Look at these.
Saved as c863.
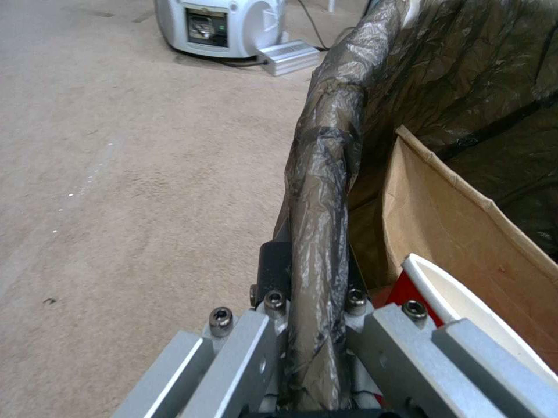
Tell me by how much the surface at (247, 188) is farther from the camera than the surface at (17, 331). About 24.3 cm
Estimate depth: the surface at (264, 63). About 113.3 cm
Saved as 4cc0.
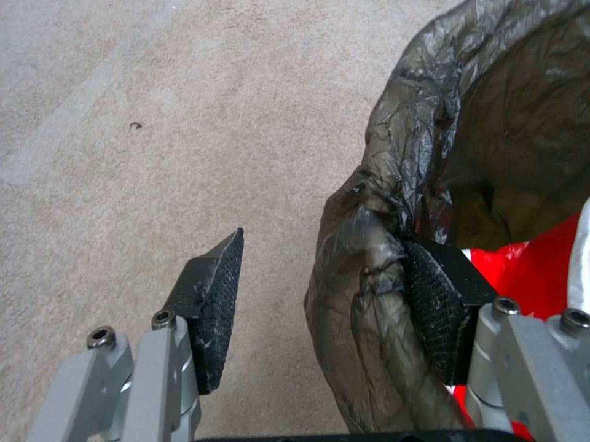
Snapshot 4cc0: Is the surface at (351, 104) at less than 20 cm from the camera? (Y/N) N
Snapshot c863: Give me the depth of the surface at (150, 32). About 124.7 cm
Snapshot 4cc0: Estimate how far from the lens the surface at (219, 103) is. About 43.9 cm
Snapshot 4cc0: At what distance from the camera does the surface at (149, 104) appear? About 43.1 cm
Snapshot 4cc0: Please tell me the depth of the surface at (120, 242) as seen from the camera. About 34.2 cm
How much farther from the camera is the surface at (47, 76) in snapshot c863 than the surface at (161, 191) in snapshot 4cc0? 57.1 cm
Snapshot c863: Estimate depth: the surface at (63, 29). About 121.0 cm
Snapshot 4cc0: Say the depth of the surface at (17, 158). About 38.2 cm
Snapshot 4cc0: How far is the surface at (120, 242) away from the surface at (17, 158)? About 18.0 cm
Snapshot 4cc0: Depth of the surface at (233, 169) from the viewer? About 39.3 cm
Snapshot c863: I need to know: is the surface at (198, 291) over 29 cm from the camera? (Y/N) Y
